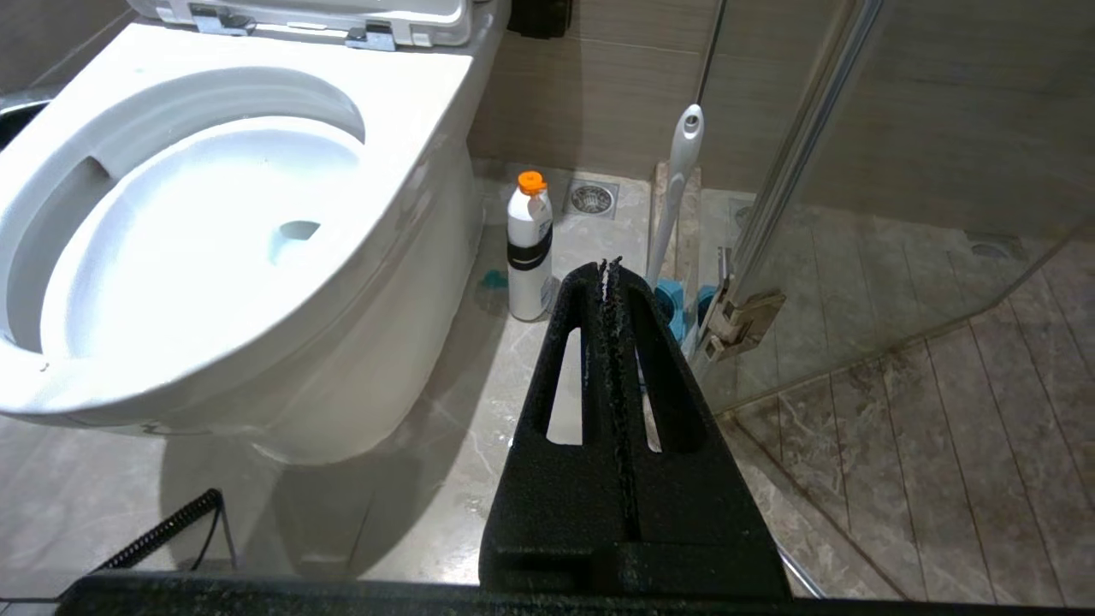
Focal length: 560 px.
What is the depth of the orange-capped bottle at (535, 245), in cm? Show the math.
Real size ≈ 6.5 cm
Opposite edges: (507, 246), (552, 245)
Size in pixels = sqrt((552 - 507)^2 + (246 - 245)^2) = 45 px
Distance from the camera = focal length * real size / size in pixels = 560 * 6.5 / 45 = 80.9 cm
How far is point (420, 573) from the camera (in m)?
0.668
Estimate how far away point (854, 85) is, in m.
0.333
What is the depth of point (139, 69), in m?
0.600
